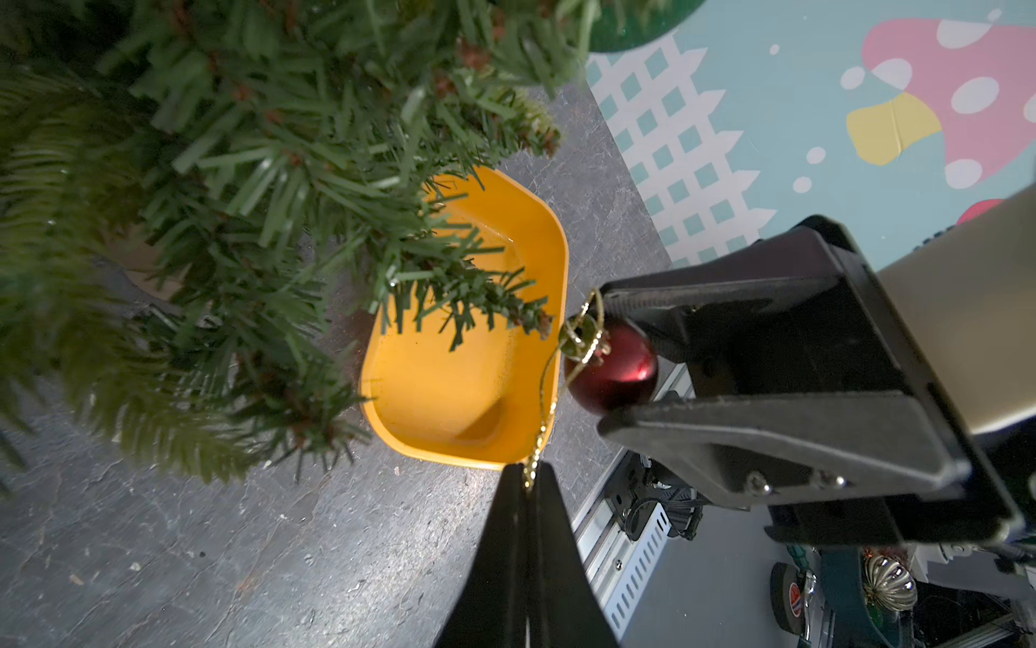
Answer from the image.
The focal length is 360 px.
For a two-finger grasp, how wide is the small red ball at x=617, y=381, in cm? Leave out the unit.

1.9

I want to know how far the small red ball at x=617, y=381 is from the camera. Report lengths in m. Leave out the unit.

0.100

